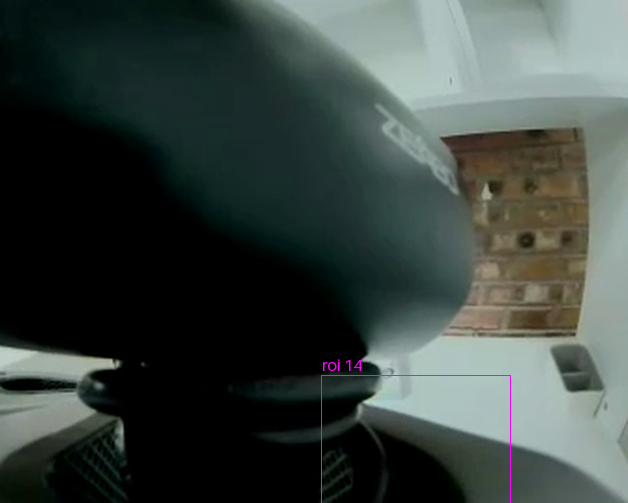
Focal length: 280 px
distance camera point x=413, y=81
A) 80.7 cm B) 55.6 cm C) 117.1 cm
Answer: B) 55.6 cm
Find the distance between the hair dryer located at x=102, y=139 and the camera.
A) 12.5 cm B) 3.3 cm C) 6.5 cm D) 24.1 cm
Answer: B) 3.3 cm
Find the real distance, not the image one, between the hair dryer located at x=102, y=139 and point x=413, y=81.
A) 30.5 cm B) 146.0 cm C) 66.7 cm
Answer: C) 66.7 cm
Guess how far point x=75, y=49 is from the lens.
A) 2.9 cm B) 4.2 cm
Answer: A) 2.9 cm
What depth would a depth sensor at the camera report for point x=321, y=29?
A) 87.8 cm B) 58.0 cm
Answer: B) 58.0 cm
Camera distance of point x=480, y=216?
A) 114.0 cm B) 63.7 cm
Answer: B) 63.7 cm
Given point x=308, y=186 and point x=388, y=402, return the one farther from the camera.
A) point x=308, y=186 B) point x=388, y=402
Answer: B) point x=388, y=402
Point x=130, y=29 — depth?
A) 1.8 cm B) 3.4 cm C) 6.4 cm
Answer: B) 3.4 cm
